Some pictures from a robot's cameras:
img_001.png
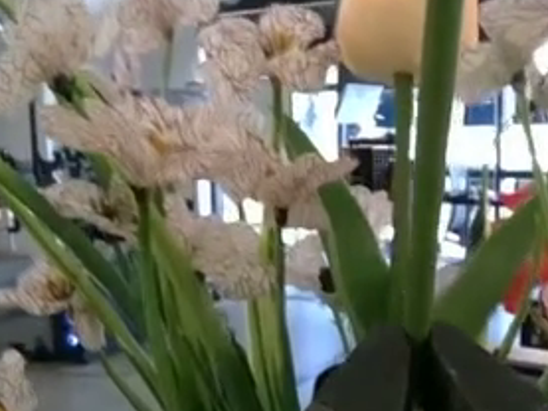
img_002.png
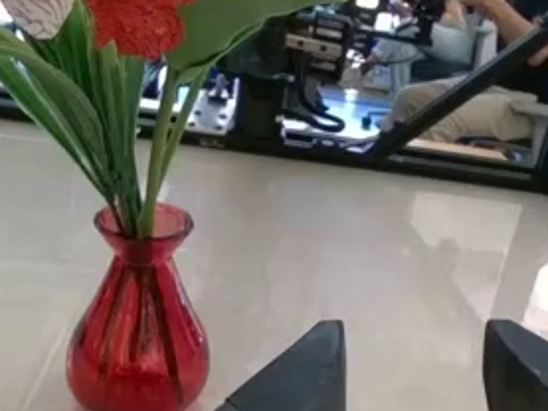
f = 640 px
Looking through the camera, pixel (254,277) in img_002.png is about 47.6 cm away.
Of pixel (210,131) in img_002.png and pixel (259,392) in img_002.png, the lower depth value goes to pixel (259,392) in img_002.png.
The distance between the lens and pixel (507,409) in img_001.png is 6.9 cm.
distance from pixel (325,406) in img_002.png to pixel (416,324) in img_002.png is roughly 37.9 cm
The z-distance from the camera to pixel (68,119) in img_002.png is 24.5 cm.
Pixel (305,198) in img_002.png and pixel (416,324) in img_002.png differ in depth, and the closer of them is pixel (416,324) in img_002.png.
